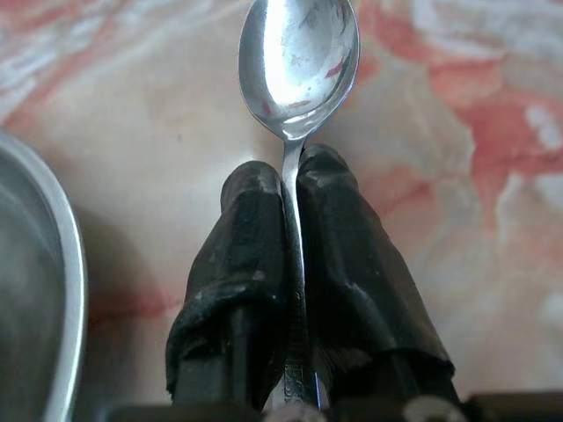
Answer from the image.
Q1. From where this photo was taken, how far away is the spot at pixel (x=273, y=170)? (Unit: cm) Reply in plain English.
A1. Close to 9.7 centimeters.

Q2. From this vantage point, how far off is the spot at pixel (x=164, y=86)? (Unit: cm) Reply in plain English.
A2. 16.7 centimeters.

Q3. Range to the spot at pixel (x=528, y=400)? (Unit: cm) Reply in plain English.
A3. Somewhere near 5.4 centimeters.

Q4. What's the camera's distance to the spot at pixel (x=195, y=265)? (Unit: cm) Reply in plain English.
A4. Roughly 6.5 centimeters.

